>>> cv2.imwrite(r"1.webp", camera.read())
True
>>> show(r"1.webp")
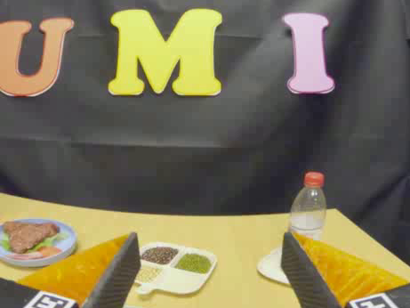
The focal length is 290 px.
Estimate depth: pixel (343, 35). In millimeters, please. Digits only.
842
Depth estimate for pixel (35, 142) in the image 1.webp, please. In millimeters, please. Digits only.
849
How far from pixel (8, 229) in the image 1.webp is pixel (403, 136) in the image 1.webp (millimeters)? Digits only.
1252
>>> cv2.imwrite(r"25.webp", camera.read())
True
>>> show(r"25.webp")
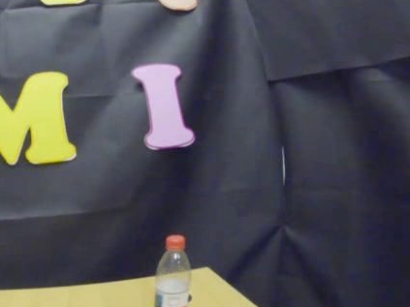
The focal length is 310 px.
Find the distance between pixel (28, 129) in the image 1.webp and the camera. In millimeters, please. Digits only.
838
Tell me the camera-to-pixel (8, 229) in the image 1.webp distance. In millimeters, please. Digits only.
498
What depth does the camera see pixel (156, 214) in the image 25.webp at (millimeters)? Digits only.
984
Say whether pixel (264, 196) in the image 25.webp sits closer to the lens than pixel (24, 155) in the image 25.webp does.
nope
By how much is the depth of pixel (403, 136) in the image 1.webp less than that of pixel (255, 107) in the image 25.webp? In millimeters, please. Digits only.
277
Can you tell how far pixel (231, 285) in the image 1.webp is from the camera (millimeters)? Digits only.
463
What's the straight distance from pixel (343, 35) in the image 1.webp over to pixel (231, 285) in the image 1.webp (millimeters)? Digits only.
944
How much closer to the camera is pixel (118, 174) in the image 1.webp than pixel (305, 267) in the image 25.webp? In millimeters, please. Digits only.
161
